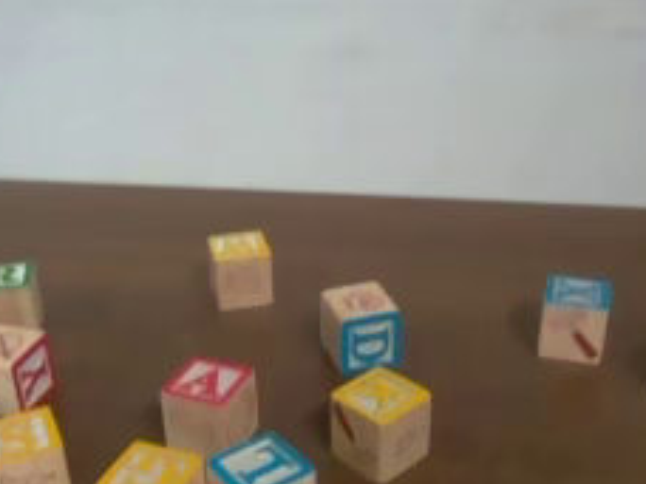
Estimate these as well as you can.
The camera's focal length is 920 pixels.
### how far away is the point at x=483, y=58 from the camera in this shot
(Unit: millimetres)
About 597 mm.

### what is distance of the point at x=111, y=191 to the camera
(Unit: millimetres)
It's about 663 mm away.

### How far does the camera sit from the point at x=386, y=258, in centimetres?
The point at x=386, y=258 sits about 55.9 cm away.

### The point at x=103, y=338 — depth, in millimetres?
The camera is 480 mm from the point at x=103, y=338.

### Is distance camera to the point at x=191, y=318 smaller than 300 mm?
no

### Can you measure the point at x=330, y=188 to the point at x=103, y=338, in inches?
I get 8.9 in.

